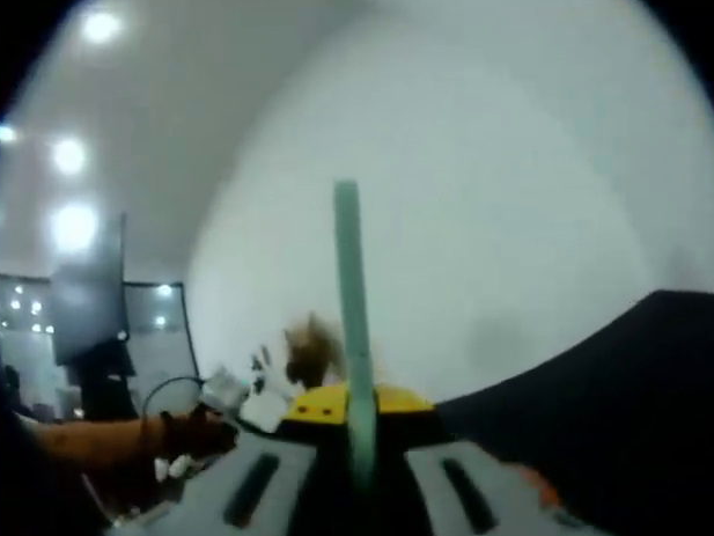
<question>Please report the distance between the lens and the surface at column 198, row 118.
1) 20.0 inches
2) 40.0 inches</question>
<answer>2</answer>
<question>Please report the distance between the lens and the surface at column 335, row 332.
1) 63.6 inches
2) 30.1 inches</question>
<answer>2</answer>
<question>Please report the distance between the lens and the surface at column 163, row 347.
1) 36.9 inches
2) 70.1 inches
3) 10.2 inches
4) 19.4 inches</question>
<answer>2</answer>
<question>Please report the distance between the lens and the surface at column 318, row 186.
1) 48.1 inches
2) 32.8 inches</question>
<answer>2</answer>
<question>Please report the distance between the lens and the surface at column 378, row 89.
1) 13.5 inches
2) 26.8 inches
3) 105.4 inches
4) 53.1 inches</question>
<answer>2</answer>
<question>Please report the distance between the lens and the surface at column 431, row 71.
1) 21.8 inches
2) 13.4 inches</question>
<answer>1</answer>
